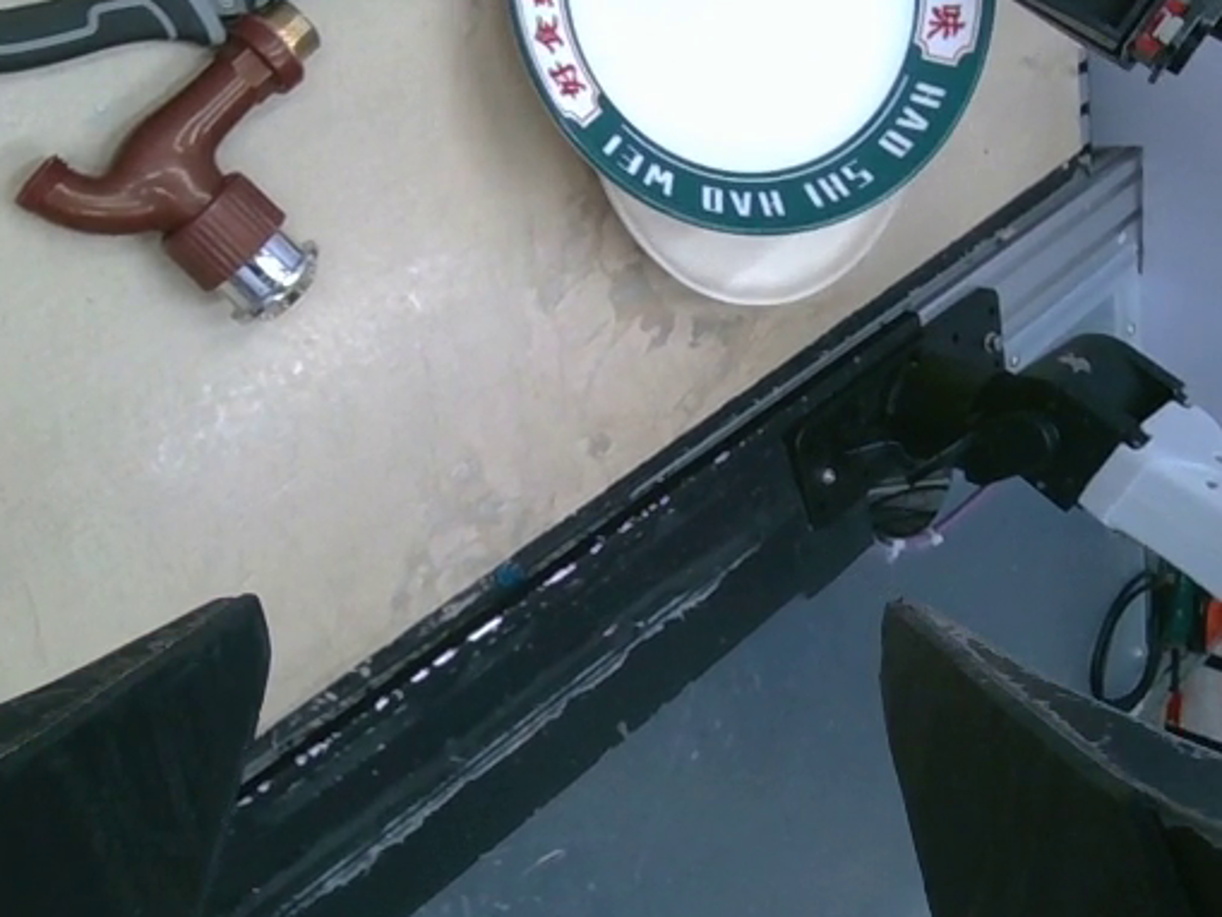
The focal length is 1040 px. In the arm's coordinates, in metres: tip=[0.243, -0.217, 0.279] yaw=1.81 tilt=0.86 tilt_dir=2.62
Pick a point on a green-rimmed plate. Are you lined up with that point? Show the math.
Green-rimmed plate: pixel (752, 18)
Where the gripper would land, going straight down: (101, 357)
Offset right in the image ≈ 0.249 m
Offset up in the image ≈ 0.125 m
Image right, in the arm's axes = (cos(yaw), sin(yaw)) = (cos(1.81), sin(1.81)) = (-0.237, 0.972)
Image up, in the arm's axes = (-sin(yaw), cos(yaw)) = (-0.972, -0.237)
Move = offset right * image right + offset up * image up = 0.249 * (-0.237, 0.972) + 0.125 * (-0.972, -0.237) = (-0.181, 0.212) m
Target = tip + move = (0.243, -0.217) + (-0.181, 0.212) = (0.062, -0.005) m
Length of the move = sqrt((-0.181)^2 + 0.212^2) = 0.279 m
Lined up (within 0.02 m)? 0.279 >= 0.02, so no
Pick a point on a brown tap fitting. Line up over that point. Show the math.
Brown tap fitting: pixel (164, 193)
Where the gripper would land, going straight down: (101, 357)
Offset right in the image ≈ 0.018 m
Offset up in the image ≈ 0.054 m
Image right, in the arm's axes = (cos(yaw), sin(yaw)) = (cos(1.81), sin(1.81)) = (-0.237, 0.972)
Image up, in the arm's axes = (-sin(yaw), cos(yaw)) = (-0.972, -0.237)
Move = offset right * image right + offset up * image up = 0.018 * (-0.237, 0.972) + 0.054 * (-0.972, -0.237) = (-0.057, 0.005) m
Target = tip + move = (0.243, -0.217) + (-0.057, 0.005) = (0.186, -0.212) m
Length of the move = sqrt((-0.057)^2 + 0.005^2) = 0.057 m
Already lined up (within 0.02 m)? 0.057 >= 0.02, so no
